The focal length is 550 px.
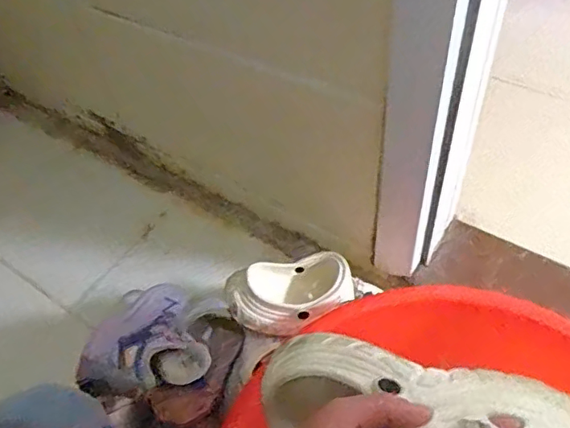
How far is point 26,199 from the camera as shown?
1.182 m

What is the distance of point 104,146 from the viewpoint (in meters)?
1.187

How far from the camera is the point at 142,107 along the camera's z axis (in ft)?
4.356

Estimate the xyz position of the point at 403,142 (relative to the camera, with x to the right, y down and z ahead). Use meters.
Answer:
(0.147, -0.088, 0.680)

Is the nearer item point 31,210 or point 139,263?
point 139,263

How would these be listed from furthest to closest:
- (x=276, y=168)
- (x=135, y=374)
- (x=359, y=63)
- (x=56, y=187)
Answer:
(x=56, y=187), (x=276, y=168), (x=359, y=63), (x=135, y=374)

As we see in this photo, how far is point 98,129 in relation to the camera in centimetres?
117.8

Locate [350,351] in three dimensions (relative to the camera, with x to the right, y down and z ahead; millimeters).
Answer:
(48, 102, 407)

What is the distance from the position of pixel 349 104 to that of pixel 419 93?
406mm

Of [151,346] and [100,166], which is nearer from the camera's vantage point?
[151,346]

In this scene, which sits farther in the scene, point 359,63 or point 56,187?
point 56,187

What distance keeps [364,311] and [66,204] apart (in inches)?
29.49

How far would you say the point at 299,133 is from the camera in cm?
104.3

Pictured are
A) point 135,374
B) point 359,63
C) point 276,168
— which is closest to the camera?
point 135,374

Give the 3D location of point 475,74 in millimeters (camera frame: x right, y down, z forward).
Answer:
(225, -164, 647)

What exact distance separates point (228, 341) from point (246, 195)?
15.57 inches

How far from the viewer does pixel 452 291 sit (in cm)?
69.3

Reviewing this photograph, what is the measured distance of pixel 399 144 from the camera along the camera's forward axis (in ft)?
2.257

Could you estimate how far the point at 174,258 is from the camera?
1039 mm

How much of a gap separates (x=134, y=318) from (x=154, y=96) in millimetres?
743

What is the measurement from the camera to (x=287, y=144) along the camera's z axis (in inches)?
41.31

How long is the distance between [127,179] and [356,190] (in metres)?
0.477

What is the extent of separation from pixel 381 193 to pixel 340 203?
34.0cm
